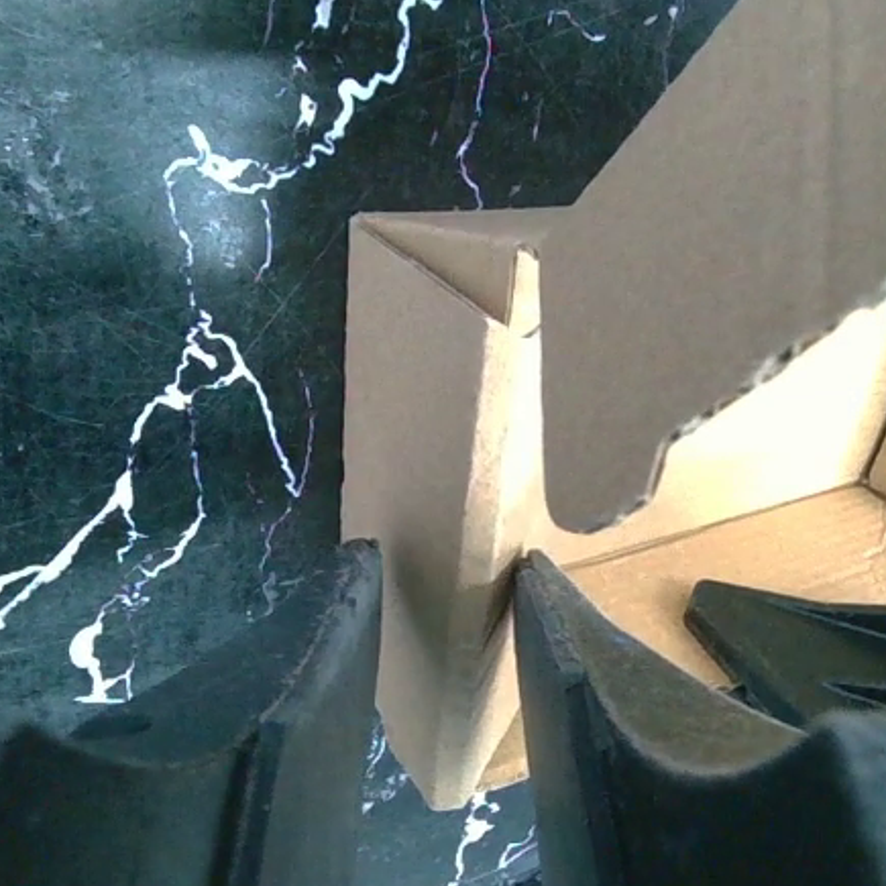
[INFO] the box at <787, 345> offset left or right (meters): right: 0.030
